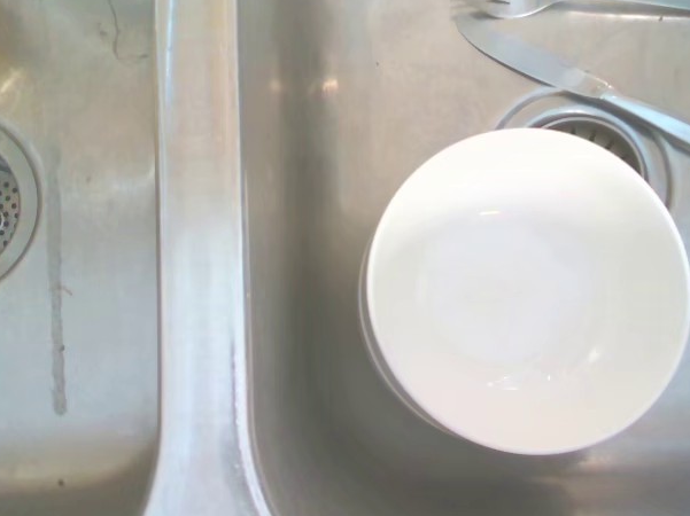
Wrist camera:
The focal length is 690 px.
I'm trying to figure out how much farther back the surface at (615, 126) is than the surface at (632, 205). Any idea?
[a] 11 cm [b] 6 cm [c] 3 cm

a

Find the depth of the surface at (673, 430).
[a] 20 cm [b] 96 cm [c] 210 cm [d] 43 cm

d

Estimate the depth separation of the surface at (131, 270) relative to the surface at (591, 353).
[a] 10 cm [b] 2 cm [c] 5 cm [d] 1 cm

a

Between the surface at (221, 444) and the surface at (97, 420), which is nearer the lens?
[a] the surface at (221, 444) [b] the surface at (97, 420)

a

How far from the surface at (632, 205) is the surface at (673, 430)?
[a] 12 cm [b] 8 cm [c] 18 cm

c

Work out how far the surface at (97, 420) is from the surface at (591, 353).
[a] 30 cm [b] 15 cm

a

